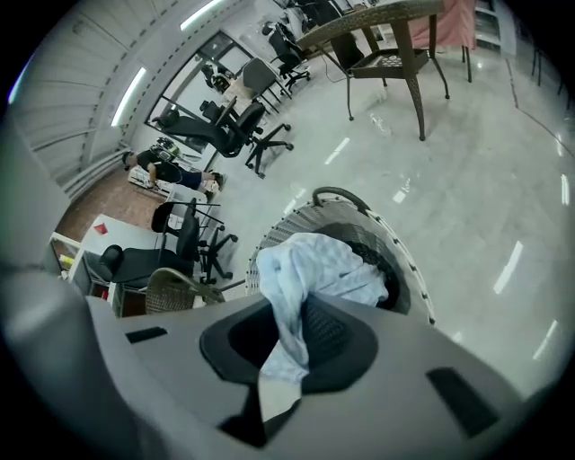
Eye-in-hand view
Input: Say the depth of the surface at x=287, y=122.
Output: 138.1 cm
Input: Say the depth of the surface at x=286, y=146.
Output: 111.8 cm
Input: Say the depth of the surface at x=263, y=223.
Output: 107.0 cm
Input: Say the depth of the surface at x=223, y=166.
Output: 251.9 cm
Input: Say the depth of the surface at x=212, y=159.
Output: 368.2 cm
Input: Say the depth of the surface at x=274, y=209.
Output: 103.3 cm
